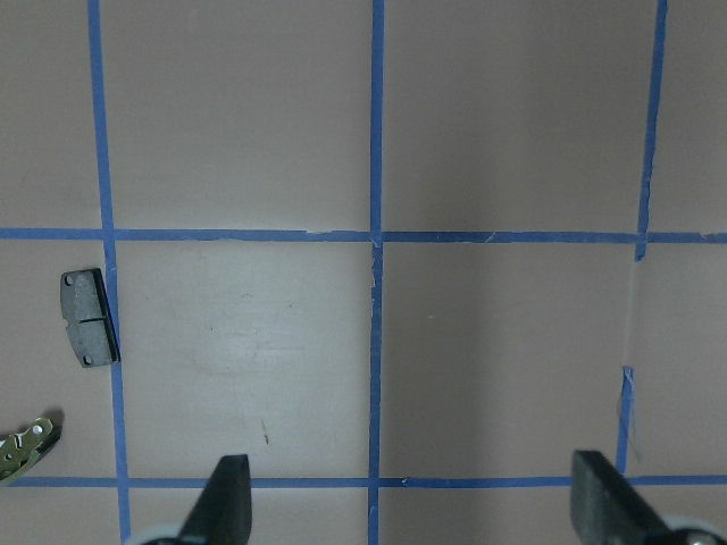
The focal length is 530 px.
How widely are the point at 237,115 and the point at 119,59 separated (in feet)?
0.36

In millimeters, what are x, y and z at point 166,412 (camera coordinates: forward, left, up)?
(497, 189, -130)

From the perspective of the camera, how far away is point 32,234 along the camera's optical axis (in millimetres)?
469

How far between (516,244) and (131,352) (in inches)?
14.48

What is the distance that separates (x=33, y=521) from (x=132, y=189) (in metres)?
0.34

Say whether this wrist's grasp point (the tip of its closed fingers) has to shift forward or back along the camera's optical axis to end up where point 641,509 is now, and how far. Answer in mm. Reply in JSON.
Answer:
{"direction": "back", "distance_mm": 47}

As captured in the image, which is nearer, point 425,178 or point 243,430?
point 425,178

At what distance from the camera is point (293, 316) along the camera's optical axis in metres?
0.48

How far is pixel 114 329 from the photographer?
483 mm

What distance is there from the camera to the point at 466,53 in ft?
1.49

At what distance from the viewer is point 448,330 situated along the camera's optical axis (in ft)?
1.61

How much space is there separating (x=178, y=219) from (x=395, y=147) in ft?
0.67

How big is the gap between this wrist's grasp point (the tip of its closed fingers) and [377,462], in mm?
369

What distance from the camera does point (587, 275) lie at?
485 millimetres

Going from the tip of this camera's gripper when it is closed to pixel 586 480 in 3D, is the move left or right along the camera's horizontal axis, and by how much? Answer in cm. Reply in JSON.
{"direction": "right", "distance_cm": 4.4}

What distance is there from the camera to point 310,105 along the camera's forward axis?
1.502ft

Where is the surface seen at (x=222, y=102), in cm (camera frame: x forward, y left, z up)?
(45.6, 12.5, 14.9)

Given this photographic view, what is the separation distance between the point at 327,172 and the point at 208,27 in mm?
156

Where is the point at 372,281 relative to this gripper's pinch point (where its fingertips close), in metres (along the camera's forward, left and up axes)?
(0.322, 0.007, 0.052)

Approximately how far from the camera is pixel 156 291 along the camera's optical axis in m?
0.48

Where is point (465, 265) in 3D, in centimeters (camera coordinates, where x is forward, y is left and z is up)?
(48.1, -9.0, 0.9)

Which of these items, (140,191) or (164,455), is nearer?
(140,191)

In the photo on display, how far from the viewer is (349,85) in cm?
45.6

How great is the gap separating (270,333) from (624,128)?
367 millimetres

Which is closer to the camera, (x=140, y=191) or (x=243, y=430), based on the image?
(x=140, y=191)
